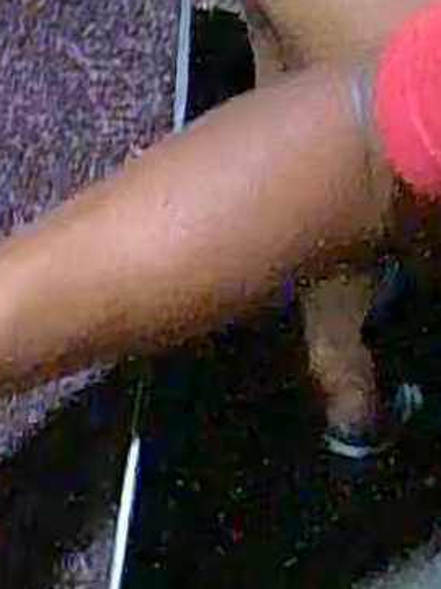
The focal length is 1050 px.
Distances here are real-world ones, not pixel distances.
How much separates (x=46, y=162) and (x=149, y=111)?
6.6 centimetres

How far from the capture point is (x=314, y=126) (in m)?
0.426

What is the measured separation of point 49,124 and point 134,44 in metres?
0.071

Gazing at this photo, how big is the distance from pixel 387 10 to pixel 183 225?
0.186 meters

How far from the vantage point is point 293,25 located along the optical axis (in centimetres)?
52.7

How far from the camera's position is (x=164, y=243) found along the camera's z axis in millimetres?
410

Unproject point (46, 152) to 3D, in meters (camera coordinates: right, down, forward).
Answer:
(-0.097, -0.079, 0.577)

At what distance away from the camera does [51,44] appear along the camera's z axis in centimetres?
60.0

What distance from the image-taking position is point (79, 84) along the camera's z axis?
0.592 metres

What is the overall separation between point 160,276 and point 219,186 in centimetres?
4.5

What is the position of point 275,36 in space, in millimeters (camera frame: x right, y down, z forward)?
(28, -133, 529)

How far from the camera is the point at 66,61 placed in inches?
23.43

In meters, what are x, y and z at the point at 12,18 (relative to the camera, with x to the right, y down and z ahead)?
(-0.124, -0.164, 0.611)

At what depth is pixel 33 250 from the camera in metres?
0.391

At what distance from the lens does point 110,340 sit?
408 mm

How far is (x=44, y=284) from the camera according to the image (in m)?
0.385
